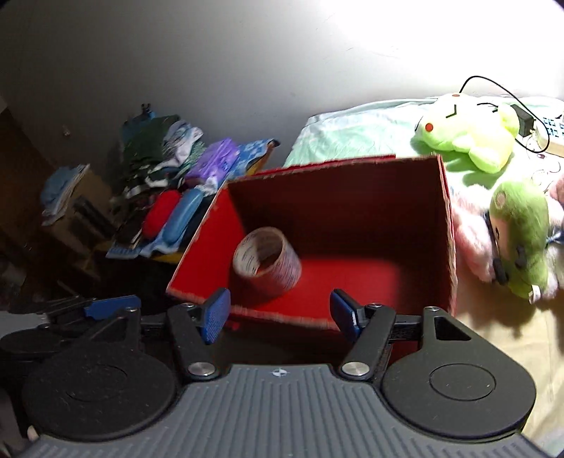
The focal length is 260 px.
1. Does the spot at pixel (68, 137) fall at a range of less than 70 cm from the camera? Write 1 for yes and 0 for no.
0
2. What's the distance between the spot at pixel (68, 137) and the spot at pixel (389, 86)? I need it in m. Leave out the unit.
1.796
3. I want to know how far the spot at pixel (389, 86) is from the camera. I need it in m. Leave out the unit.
0.545
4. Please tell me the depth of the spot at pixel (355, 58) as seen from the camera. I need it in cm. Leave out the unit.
52.1
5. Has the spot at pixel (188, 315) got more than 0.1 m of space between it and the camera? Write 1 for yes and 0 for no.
0
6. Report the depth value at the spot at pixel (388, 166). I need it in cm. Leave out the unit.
26.7
